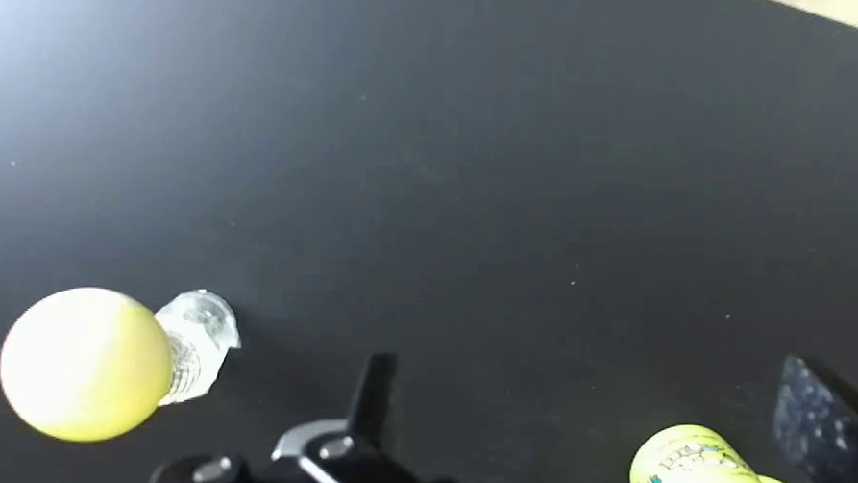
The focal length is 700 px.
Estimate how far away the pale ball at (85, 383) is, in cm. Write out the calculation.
Real size ≈ 7.2 cm
Edge pixels: (85, 288), (85, 441)
Size in the image = 441 - 288 = 153 px
Depth = focal length · real size / size in the image = 700 · 7.2 / 153 = 32.9 cm
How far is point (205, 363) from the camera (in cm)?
43.4
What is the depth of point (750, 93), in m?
0.470
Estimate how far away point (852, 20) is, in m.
1.220
